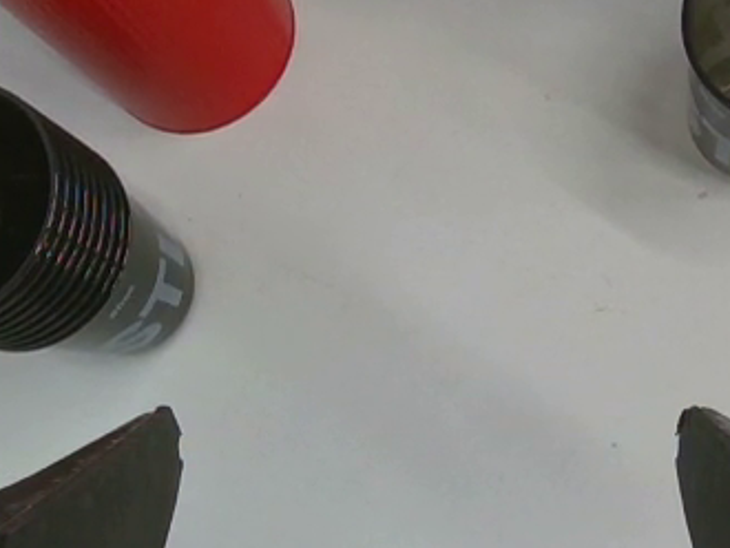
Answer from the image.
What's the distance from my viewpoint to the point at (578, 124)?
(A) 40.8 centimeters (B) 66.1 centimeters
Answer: A
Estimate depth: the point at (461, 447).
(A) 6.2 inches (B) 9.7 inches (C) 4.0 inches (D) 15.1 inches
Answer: D
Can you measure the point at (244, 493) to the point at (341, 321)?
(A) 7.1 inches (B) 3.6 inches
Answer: B
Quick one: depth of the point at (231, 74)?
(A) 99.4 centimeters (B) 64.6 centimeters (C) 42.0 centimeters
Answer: C
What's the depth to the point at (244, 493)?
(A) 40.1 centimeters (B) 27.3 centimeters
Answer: A
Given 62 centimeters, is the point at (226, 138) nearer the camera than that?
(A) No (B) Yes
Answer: B
